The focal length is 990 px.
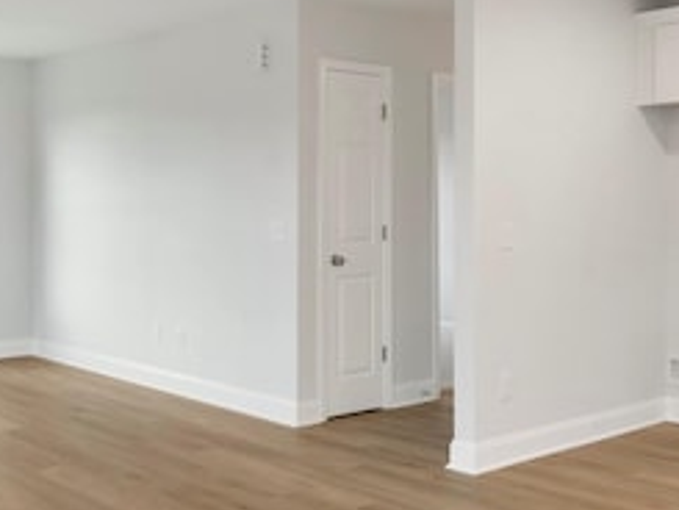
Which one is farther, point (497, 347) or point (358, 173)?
point (358, 173)

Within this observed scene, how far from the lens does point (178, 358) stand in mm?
6781

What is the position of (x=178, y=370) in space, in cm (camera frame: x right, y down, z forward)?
(-108, 76, 678)

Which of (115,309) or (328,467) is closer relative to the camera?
(328,467)

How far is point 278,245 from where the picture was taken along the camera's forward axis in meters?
5.95

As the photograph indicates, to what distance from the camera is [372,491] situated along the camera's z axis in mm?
4591

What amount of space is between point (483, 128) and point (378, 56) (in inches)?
61.7

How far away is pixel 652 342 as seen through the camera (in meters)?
5.86

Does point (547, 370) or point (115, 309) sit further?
point (115, 309)

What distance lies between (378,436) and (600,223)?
170cm

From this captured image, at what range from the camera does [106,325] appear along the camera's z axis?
751cm

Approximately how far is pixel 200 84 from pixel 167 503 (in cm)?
298

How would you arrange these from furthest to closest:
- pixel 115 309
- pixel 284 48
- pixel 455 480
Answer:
pixel 115 309 > pixel 284 48 > pixel 455 480

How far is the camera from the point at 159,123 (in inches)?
270

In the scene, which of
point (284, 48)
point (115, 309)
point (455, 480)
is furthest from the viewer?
point (115, 309)

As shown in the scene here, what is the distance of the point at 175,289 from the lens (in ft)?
22.3

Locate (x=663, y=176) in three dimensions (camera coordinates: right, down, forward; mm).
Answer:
(1912, -472, 5853)

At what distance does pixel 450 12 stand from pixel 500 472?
3.00 metres

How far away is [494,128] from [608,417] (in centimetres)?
181

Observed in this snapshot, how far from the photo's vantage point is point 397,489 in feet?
15.2

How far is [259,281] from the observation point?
20.0 ft

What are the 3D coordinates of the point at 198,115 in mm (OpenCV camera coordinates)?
(-932, -928, 6495)

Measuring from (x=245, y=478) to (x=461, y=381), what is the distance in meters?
1.13
